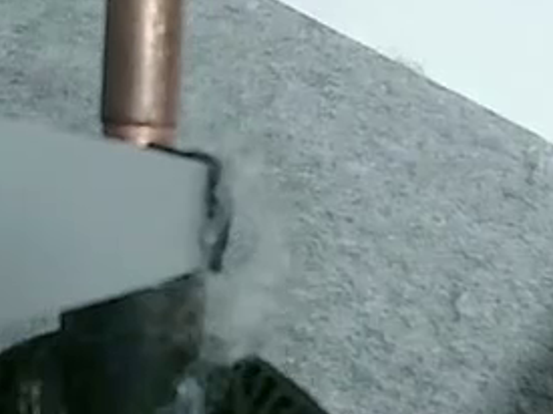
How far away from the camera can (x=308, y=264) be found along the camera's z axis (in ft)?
1.105

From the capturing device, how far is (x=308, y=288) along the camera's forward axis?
1.070 ft

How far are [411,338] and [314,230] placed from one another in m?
0.059

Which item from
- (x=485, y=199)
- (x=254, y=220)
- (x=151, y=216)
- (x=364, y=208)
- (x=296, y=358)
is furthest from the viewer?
(x=485, y=199)

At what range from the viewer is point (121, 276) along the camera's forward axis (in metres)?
0.101

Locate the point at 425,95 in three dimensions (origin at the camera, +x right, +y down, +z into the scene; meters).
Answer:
(0.076, -0.058, 0.476)

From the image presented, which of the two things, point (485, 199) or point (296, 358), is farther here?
point (485, 199)

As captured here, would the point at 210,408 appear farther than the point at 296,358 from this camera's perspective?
No

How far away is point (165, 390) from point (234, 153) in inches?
10.46

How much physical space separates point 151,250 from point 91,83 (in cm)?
29.9

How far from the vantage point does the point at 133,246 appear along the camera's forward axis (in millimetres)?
103

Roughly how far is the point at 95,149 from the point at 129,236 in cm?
1.4

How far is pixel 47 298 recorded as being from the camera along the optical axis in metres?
0.087

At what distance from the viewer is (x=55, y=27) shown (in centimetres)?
42.5

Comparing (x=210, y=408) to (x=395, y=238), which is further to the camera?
(x=395, y=238)

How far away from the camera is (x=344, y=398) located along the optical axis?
28.9cm

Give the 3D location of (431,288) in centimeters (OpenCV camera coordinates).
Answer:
(5.7, 3.0, 34.8)

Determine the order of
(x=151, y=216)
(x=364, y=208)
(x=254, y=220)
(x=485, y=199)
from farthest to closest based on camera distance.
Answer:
(x=485, y=199) > (x=364, y=208) > (x=254, y=220) > (x=151, y=216)

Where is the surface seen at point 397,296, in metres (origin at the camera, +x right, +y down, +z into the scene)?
(0.044, 0.033, 0.338)

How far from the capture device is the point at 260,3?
51.2 cm

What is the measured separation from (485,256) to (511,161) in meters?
0.085

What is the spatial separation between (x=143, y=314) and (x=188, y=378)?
0.011 m

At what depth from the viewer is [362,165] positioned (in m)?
0.404
